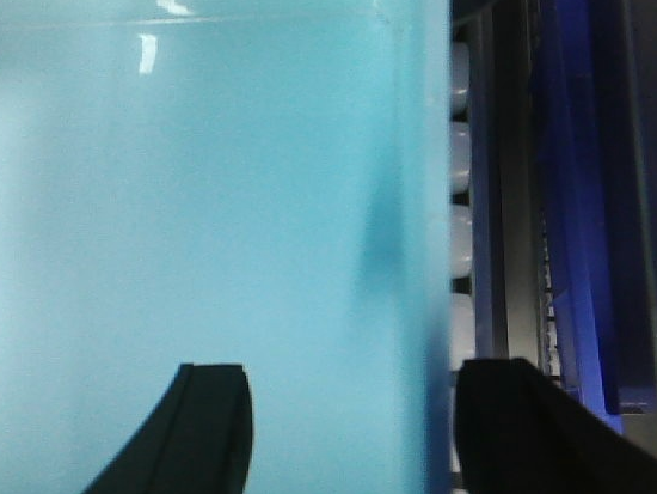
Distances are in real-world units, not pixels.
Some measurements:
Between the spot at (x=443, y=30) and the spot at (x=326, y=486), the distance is 6 inches.
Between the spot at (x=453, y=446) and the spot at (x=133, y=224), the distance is 6 inches.
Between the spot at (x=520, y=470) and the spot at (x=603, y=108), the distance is 7 inches.
